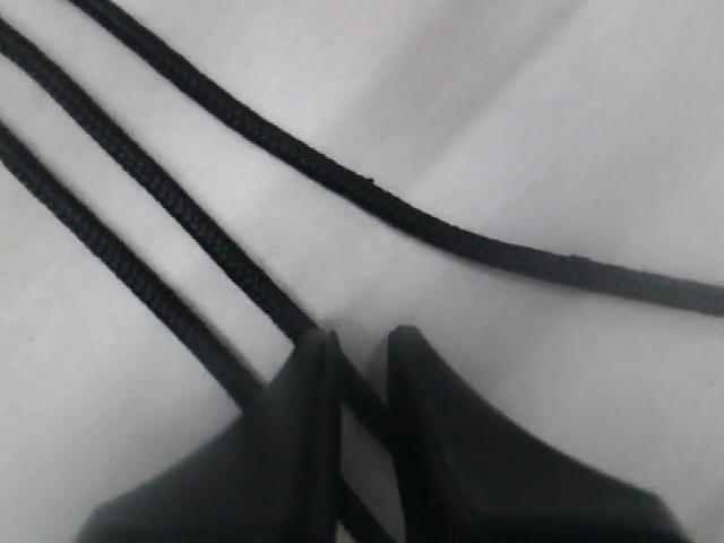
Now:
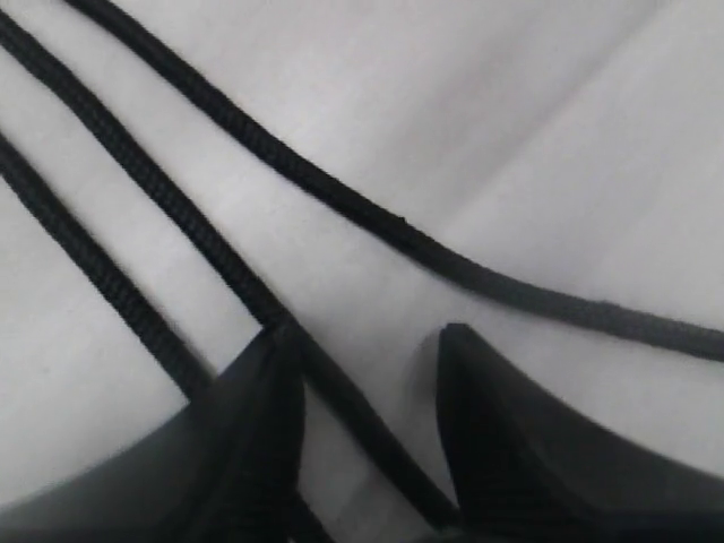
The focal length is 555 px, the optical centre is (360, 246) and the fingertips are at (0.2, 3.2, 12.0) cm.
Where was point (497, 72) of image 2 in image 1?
[464, 24]
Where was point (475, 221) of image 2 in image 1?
[446, 178]
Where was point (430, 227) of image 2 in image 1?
[400, 187]
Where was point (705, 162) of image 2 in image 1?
[682, 106]
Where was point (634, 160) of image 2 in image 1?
[607, 107]
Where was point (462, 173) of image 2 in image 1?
[431, 130]
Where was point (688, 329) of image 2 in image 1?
[659, 281]
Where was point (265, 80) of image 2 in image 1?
[229, 45]
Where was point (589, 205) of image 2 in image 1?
[562, 155]
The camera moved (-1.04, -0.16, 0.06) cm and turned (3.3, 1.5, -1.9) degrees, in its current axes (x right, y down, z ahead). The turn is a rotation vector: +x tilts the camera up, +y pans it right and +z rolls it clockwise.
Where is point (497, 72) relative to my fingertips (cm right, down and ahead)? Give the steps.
Match in image 1: (464, 24)
Lens distortion: small
Without the rotation = (464, 24) rotated by (-3.3, -1.5, 1.9) degrees = (454, 64)
Parallax in x = 454 − 497 = -43 px
Pixels from centre = 454 − 360 = 94 px
Depth = (focal length × move right − pixels from centre × move ahead) / parallax = (555 × (-1.04) − 94 × 0.06) / (-43) = (-577.2 − 5.64) / (-43) = -582.84 / (-43) = 13.6 cm
Right of the camera = (x − centre x) × depth / focal length = (497 − 360) × 13.6 / 555 = 3.4 cm
Down from the camera = (y − centre y) × depth / focal length = (72 − 246) × 13.6 / 555 = -4.3 cm
From the fingertips = (right, down, depth) − fingertips = (3.4, -4.3, 13.6) − (0.2, 3.2, 12.0) = (3.2, -7.5, 1.6) cm
Between the fingers? no
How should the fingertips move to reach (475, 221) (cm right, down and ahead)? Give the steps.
Match in image 1: (446, 178)
Lens distortion: small
Without the rotation = (446, 178) rotated by (-3.3, -1.5, 1.9) degrees = (432, 213)
Parallax in x = 432 − 475 = -43 px
Pixels from centre = 432 − 360 = 72 px
Depth = (focal length × move right − pixels from centre × move ahead) / parallax = (555 × (-1.04) − 72 × 0.06) / (-43) = (-577.2 − 4.32) / (-43) = -581.52 / (-43) = 13.5 cm
Right of the camera = (x − centre x) × depth / focal length = (475 − 360) × 13.5 / 555 = 2.8 cm
Down from the camera = (y − centre y) × depth / focal length = (221 − 246) × 13.5 / 555 = -0.6 cm
From the fingertips = (right, down, depth) − fingertips = (2.8, -0.6, 13.5) − (0.2, 3.2, 12.0) = (2.6, -3.8, 1.5) cm
Between the fingers? no
